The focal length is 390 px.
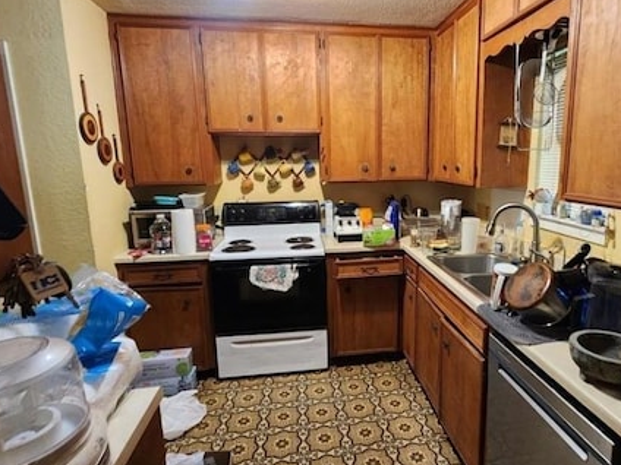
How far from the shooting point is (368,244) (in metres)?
2.60

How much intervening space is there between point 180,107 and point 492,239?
7.19 ft

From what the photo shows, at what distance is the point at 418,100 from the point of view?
108 inches

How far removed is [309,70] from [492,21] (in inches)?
48.8

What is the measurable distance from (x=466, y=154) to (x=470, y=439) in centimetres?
153

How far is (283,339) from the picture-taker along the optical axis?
2.69 metres

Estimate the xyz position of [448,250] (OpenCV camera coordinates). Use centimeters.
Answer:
(86, 11, 231)

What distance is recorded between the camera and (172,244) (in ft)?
8.75

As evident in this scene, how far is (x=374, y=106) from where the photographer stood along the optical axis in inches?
108

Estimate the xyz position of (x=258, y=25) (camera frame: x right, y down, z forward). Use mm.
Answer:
(-323, -1364, 2649)

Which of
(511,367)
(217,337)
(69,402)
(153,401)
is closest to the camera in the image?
(69,402)

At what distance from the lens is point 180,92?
2717 millimetres

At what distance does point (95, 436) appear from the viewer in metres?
0.81

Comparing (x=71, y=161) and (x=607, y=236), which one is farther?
(x=71, y=161)

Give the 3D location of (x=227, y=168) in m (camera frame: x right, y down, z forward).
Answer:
(-0.60, -0.48, 3.09)

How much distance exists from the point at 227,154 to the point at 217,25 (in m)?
0.87

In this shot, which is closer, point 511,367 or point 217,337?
point 511,367

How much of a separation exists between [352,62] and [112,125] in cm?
159

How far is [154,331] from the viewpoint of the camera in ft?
8.81

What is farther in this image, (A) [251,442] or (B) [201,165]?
(B) [201,165]

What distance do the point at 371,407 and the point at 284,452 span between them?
1.84 feet

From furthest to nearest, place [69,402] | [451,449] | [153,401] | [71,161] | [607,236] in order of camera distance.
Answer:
1. [71,161]
2. [451,449]
3. [607,236]
4. [153,401]
5. [69,402]

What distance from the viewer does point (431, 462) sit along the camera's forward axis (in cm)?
187
